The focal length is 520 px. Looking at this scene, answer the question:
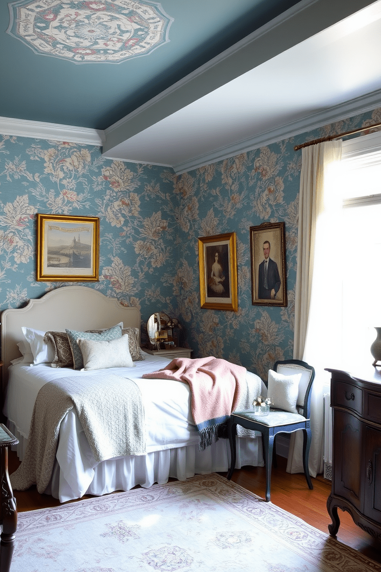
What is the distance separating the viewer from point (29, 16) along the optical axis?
10.4 ft

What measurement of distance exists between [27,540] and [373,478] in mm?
1982

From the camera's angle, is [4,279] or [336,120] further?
[4,279]

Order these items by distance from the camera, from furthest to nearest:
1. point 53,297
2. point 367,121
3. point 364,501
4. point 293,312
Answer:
point 53,297 → point 293,312 → point 367,121 → point 364,501

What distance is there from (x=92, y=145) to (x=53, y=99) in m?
1.06

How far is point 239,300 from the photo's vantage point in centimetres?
521

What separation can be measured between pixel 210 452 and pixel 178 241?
2.82 meters

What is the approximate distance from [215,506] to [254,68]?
283cm

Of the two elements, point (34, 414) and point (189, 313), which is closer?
point (34, 414)

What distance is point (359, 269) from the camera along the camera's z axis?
4.17m

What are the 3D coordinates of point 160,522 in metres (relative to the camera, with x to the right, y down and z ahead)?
(-0.19, 1.47, 3.21)

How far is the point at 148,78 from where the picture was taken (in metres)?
4.10

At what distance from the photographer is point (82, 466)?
346 centimetres

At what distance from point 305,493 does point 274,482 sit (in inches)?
11.5

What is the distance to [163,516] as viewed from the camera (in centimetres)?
328

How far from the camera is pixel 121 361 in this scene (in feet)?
15.3

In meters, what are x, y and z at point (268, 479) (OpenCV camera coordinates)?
(0.53, 1.32, 3.52)

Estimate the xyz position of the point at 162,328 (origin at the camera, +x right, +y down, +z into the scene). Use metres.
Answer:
(-0.31, 0.47, 5.80)

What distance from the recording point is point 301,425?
377cm

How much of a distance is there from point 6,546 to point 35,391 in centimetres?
186

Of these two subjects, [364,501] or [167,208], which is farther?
[167,208]

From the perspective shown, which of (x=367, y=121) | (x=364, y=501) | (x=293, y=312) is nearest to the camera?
(x=364, y=501)

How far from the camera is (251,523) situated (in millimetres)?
3209
